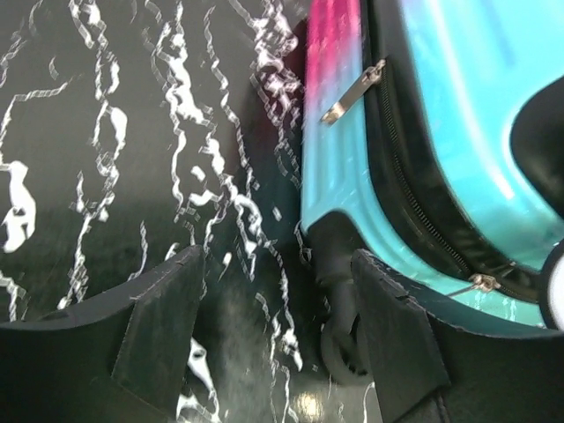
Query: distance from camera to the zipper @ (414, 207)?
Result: 6.8 in
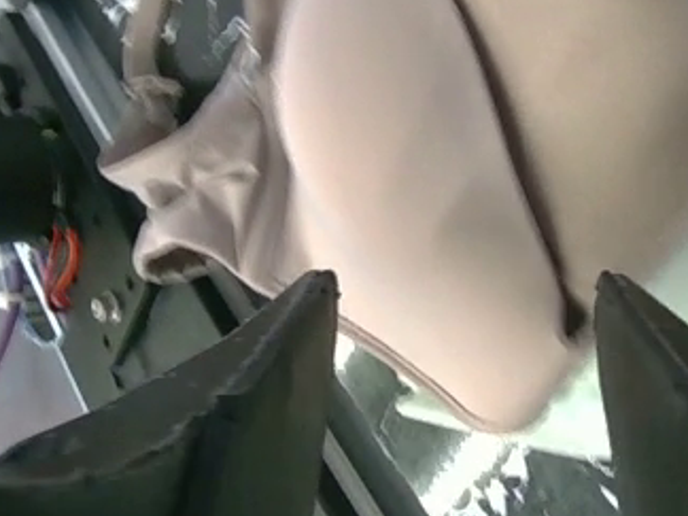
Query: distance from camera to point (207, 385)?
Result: 3.9 in
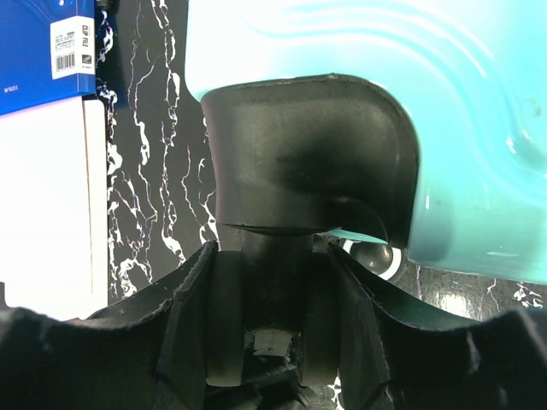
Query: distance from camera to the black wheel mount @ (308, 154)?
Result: 3.9 in
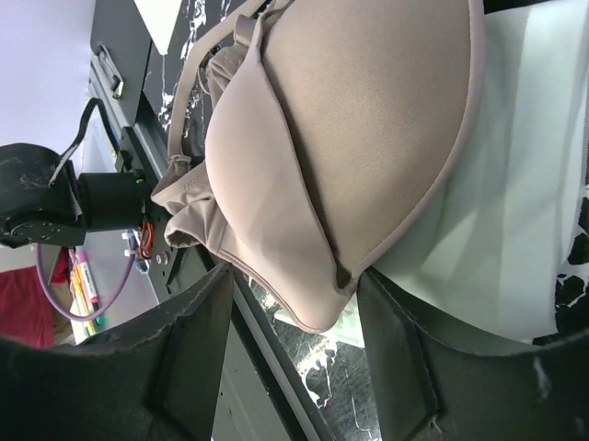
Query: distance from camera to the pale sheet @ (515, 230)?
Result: 5.0 in
